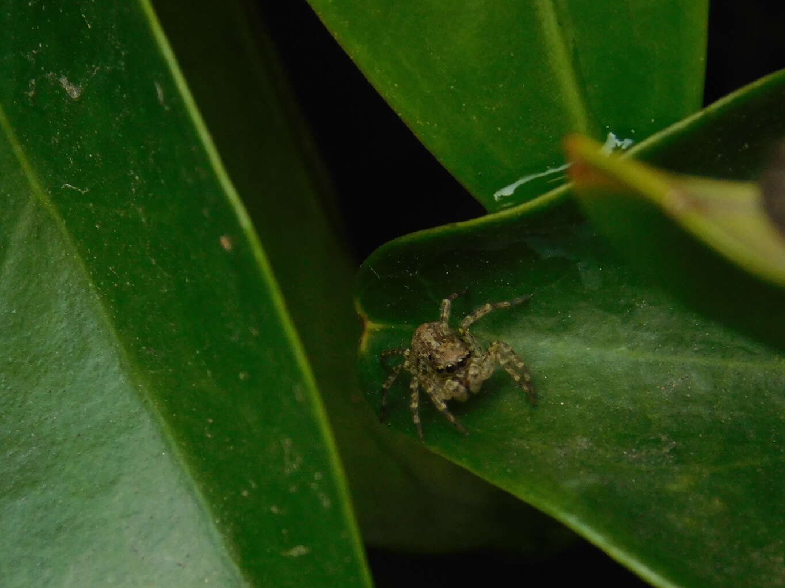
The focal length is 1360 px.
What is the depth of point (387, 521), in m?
0.131
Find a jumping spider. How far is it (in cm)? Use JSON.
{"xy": [453, 361], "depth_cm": 11.9}
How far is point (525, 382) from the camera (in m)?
0.101
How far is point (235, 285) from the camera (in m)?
0.087
